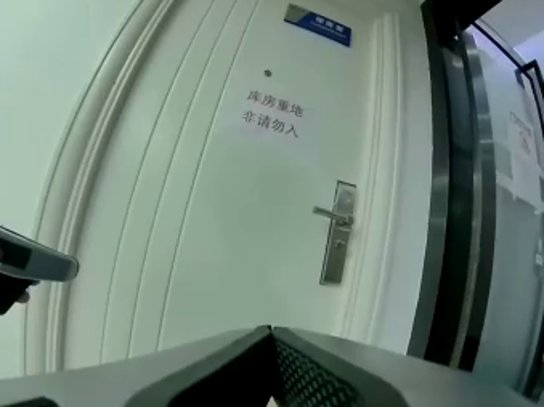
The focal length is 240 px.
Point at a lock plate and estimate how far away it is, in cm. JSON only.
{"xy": [336, 233], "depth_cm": 75.8}
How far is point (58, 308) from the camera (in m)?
0.537
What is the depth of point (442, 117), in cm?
85.3
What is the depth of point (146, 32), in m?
0.663
